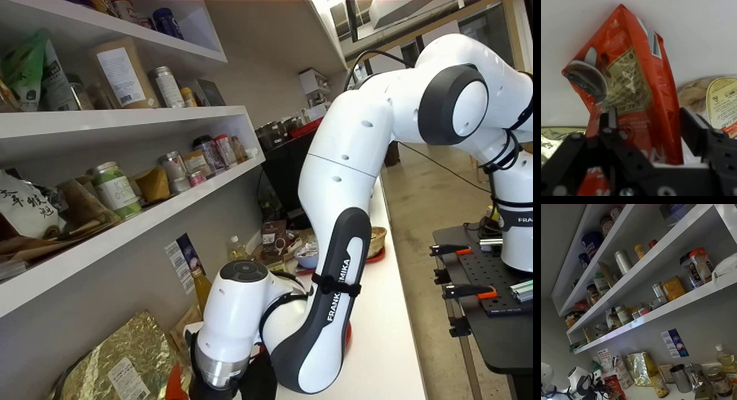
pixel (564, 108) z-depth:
0.31 metres
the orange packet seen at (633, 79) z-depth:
0.17 metres
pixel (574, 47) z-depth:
0.22 metres
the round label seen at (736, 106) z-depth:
0.29 metres
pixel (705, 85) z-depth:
0.29 metres
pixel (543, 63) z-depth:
0.23 metres
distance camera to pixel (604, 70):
0.19 metres
